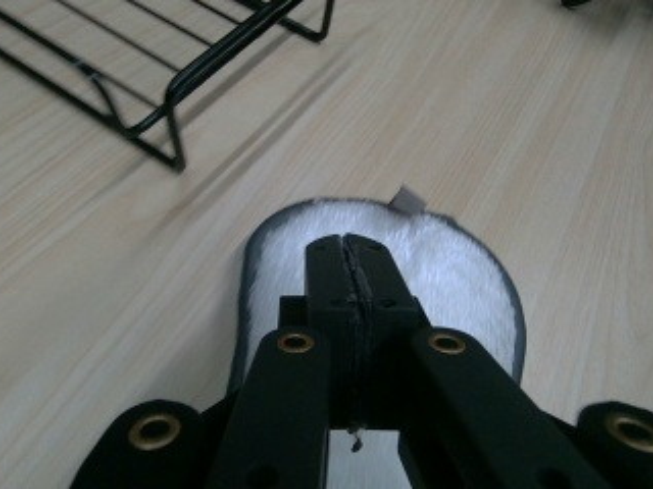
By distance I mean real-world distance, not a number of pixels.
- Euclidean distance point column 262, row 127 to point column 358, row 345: 13.7cm.
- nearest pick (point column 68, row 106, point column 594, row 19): Point column 68, row 106.
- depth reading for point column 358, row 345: 8.1cm.
